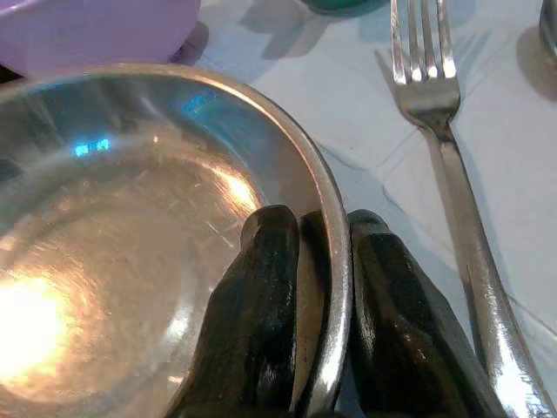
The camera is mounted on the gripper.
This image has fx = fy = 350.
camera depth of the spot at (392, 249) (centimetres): 7.4
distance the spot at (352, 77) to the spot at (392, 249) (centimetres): 10.6
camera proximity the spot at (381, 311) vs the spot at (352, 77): spot at (381, 311)
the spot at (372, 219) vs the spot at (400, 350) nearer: spot at (400, 350)
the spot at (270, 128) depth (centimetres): 11.3
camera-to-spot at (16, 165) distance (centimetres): 14.3
